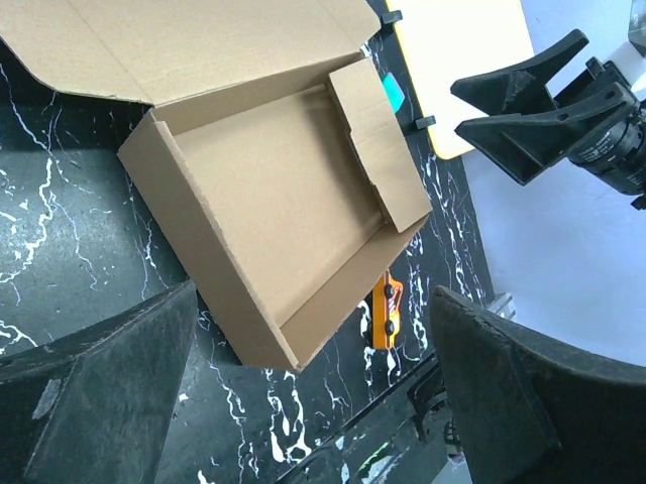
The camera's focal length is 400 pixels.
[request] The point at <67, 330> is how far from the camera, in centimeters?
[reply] 22.9
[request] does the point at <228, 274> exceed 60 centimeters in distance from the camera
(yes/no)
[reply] no
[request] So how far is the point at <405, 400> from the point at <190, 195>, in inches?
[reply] 14.0
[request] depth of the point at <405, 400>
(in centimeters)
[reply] 46.0
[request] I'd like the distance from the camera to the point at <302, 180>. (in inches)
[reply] 15.3
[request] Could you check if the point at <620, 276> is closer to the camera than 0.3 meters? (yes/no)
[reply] no
